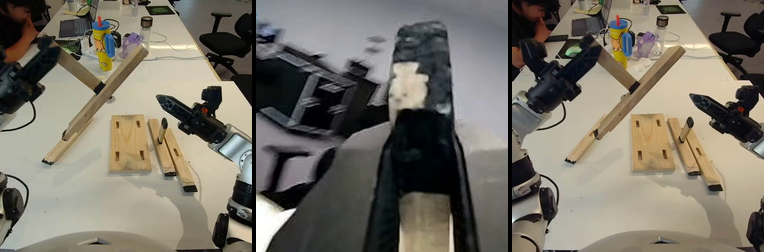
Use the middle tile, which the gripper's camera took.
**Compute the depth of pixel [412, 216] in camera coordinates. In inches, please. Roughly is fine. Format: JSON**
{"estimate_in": 3}

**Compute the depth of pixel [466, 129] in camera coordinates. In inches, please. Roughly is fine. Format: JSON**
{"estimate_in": 3}

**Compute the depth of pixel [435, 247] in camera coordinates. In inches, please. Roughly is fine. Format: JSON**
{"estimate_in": 3}

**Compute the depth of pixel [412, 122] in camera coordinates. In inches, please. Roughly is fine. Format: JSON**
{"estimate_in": 3}

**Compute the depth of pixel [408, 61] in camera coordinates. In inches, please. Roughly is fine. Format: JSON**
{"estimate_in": 4}

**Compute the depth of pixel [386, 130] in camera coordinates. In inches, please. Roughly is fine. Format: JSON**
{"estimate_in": 3}

